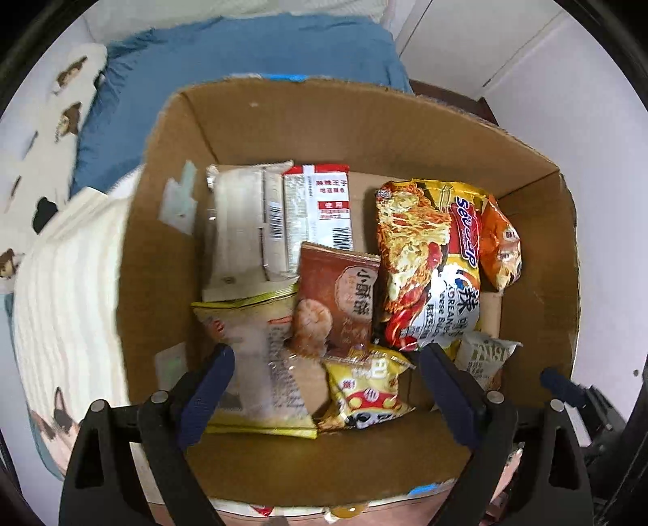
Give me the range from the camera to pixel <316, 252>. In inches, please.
Maybe 7.6 inches.
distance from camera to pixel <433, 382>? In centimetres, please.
Looks like 9.1 centimetres.
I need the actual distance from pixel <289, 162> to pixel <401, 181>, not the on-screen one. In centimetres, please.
Estimated: 9.8 centimetres.
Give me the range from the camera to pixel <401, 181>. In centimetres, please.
Around 19.8 centimetres.
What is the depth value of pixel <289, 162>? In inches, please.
7.7 inches, roughly.
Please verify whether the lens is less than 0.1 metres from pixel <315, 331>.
no
